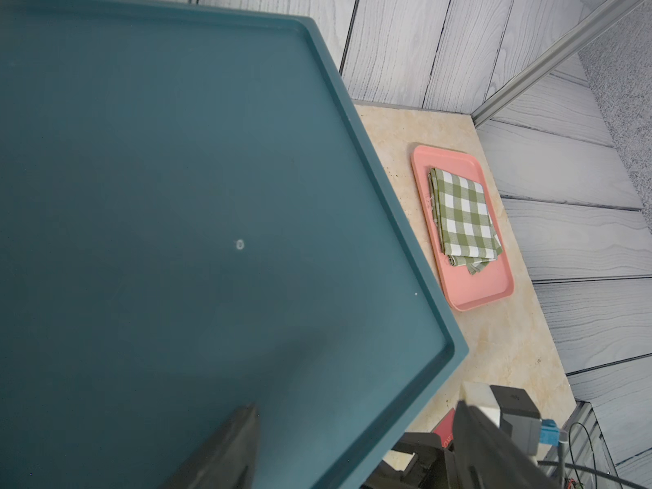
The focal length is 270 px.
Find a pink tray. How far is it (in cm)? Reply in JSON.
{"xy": [468, 291], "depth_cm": 51.9}
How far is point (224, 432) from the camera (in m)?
0.077
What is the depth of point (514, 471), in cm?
6.3
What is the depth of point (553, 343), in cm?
64.0
